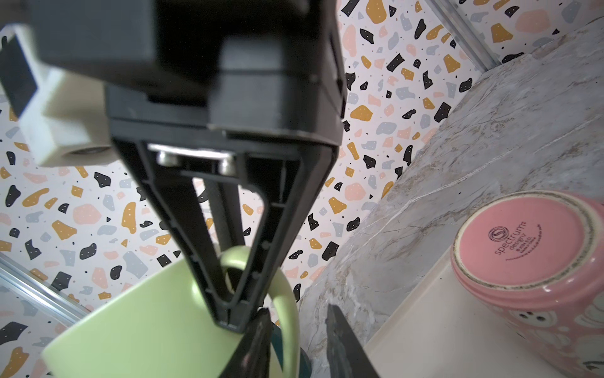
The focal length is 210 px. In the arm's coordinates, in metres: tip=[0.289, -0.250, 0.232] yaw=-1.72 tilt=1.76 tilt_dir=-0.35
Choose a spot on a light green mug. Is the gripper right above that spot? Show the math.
Light green mug: at (153, 335)
Going straight down, the gripper lands at: (296, 321)
Offset right in the image ≈ -0.037 m
Offset up in the image ≈ -0.010 m
Image right, in the arm's axes = (cos(yaw), sin(yaw)) = (cos(-1.72), sin(-1.72)) = (-0.149, -0.989)
Image up, in the arm's axes = (-sin(yaw), cos(yaw)) = (0.989, -0.149)
Move = offset right × image right + offset up × image up = -0.037 × (-0.149, -0.989) + (-0.010) × (0.989, -0.149) = (-0.004, 0.038) m
Target = tip + move = (0.289, -0.250) + (-0.004, 0.038) = (0.285, -0.212) m
Distance to move = √((-0.004)² + 0.038²) = 0.038 m
Lined up (within 0.02 m)? 0.038 ≥ 0.02, so no
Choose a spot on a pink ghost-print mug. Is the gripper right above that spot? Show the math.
Pink ghost-print mug: at (527, 251)
Going straight down, the gripper lands at: (296, 321)
Offset right in the image ≈ 0.109 m
Offset up in the image ≈ 0.042 m
Image right, in the arm's axes = (cos(yaw), sin(yaw)) = (cos(-1.72), sin(-1.72)) = (-0.149, -0.989)
Image up, in the arm's axes = (-sin(yaw), cos(yaw)) = (0.989, -0.149)
Move = offset right × image right + offset up × image up = 0.109 × (-0.149, -0.989) + 0.042 × (0.989, -0.149) = (0.025, -0.114) m
Target = tip + move = (0.289, -0.250) + (0.025, -0.114) = (0.314, -0.364) m
Distance to move = √(0.025² + (-0.114)²) = 0.117 m
Lined up (within 0.02 m)? 0.117 ≥ 0.02, so no
